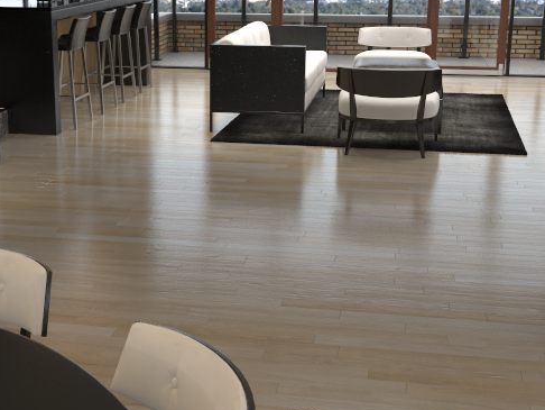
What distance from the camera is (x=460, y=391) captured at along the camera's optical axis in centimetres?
371

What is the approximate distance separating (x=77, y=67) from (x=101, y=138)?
101 inches

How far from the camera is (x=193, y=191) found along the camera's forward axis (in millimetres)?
6529

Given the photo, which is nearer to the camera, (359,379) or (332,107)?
(359,379)

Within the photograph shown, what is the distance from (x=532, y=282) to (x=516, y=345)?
833 millimetres

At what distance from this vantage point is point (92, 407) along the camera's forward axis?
1826mm

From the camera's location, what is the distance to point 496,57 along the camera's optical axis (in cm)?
1210

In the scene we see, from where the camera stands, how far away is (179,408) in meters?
2.02

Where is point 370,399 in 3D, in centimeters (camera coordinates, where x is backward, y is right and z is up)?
(-363, 35, -70)

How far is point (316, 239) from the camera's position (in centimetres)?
553

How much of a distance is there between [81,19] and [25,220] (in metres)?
3.14

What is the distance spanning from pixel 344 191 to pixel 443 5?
6.02 metres

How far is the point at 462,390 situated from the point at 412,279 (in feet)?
4.07

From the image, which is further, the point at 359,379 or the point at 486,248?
the point at 486,248

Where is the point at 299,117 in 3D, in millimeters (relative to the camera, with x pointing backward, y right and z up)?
(-9211, 249, 808)

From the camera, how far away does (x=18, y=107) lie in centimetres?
830

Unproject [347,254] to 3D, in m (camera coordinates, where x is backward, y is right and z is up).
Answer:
(-5.28, 0.39, -0.26)

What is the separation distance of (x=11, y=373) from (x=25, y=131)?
21.9 ft

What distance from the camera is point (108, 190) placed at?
6521mm

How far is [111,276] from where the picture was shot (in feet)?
15.9

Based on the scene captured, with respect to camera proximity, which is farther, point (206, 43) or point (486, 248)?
point (206, 43)

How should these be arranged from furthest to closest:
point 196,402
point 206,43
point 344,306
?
point 206,43, point 344,306, point 196,402

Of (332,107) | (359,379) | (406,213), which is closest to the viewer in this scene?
(359,379)
